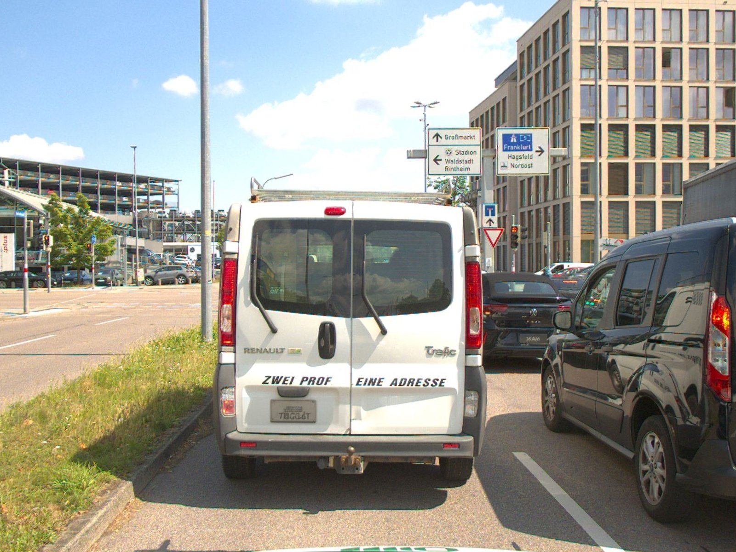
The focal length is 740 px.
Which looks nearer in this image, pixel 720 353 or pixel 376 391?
pixel 720 353

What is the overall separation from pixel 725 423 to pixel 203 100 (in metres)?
10.6

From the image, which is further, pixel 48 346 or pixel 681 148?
pixel 681 148

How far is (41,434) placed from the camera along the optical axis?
6.13 meters

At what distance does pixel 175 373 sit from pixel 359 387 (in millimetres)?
4557

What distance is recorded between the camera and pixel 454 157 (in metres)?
28.5

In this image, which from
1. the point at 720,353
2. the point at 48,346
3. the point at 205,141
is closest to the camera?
the point at 720,353

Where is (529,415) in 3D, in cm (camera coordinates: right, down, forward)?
(174, 144, 804)

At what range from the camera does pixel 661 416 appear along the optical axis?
4.91m

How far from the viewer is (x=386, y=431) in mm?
4822

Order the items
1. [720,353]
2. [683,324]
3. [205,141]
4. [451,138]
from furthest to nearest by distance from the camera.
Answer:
[451,138], [205,141], [683,324], [720,353]

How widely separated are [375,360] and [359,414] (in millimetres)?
347

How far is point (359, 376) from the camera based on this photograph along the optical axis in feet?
15.9

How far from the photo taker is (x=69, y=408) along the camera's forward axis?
23.7 ft

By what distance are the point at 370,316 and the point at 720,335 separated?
206 cm

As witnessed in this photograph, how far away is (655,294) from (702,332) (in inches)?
32.3

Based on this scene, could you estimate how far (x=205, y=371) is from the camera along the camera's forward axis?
373 inches

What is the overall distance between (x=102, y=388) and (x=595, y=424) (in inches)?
210

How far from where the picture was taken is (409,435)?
4.89 meters

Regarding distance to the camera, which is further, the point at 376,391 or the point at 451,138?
the point at 451,138

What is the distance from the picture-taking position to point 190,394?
7.71 meters

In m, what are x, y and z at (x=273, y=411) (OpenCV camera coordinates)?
(-0.62, 0.85, 4.86)

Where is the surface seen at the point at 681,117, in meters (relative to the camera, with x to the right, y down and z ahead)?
(30.26, -14.62, 71.86)
